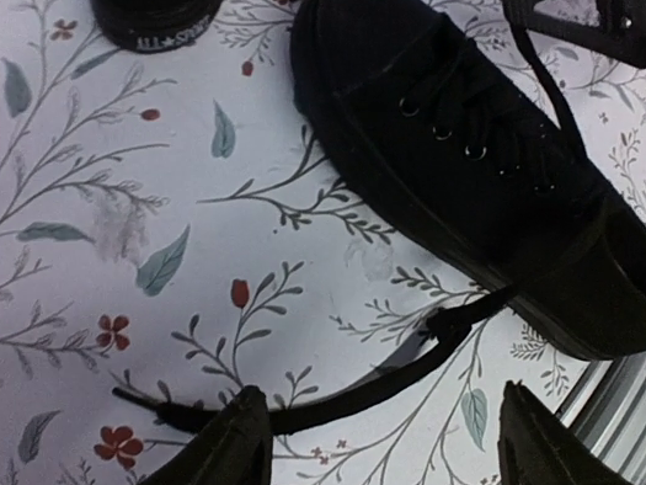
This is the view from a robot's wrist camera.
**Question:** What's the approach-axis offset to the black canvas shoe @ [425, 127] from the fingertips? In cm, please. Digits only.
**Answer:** 9.8

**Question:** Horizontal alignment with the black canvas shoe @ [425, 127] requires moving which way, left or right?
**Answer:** right

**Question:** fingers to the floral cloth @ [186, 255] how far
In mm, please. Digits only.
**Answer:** 101

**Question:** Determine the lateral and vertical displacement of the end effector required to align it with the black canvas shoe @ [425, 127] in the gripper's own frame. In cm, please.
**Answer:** right: 1.6, up: 4.0

